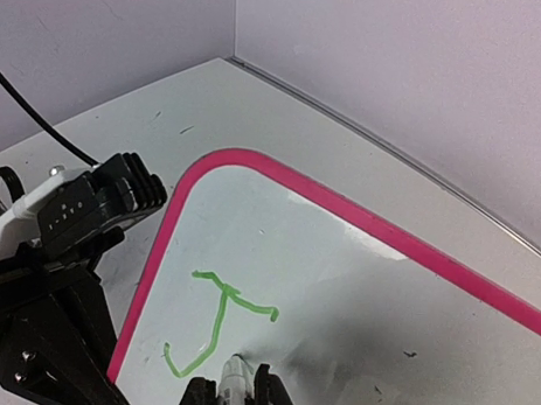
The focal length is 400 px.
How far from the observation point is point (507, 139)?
1.517 ft

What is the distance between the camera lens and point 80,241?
144 millimetres

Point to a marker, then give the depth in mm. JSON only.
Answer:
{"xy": [233, 388], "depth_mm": 91}

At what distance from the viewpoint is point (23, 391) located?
0.162m

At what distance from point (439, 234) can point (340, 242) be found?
39.3cm

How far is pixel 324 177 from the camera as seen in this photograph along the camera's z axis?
0.515 m

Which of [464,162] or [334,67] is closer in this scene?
[464,162]

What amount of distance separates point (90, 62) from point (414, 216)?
530 millimetres

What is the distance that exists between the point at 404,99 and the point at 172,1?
0.416 m

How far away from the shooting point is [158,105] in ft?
1.979

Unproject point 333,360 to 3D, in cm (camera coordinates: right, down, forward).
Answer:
(2.1, 5.2, 12.5)

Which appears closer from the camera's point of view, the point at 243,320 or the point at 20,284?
the point at 243,320

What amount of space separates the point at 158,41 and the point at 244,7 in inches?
7.13

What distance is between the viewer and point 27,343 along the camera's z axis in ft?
0.499

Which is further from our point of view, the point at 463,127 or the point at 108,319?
the point at 463,127

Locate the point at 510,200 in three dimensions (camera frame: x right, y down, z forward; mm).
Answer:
(333, -2, 496)

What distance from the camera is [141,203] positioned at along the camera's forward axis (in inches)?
5.71

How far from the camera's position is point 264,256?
13.1cm
